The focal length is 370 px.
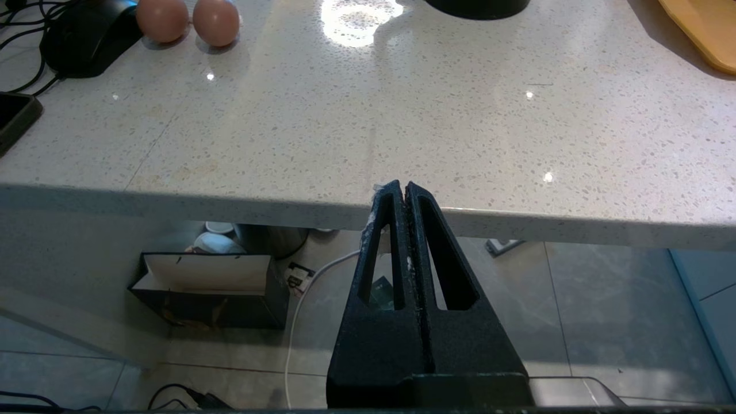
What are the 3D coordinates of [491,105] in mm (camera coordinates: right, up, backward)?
(114, 99, -348)

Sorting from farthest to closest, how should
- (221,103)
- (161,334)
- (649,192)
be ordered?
(161,334) > (221,103) > (649,192)

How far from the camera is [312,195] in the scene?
0.289 metres

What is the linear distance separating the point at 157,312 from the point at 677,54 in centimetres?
117.8

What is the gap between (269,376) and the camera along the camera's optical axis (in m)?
1.007

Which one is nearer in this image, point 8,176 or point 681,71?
point 8,176

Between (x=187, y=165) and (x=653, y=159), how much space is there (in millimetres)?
390

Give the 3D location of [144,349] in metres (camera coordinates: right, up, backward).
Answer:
(-0.603, -0.369, -0.998)

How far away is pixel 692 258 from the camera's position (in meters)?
1.100

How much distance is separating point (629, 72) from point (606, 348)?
0.936 meters

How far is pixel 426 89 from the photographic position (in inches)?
14.15

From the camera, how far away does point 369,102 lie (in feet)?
1.141

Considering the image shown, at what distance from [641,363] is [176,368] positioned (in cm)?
127.8

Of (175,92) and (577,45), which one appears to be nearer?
(175,92)

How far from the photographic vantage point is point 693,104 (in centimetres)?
35.2

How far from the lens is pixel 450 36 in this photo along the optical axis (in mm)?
408

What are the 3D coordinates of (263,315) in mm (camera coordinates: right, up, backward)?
(-285, -279, -1006)

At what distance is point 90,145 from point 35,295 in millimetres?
618

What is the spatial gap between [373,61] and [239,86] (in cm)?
13.5

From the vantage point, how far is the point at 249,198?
29.0cm

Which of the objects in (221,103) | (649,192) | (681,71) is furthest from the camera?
(681,71)

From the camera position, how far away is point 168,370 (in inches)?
40.07
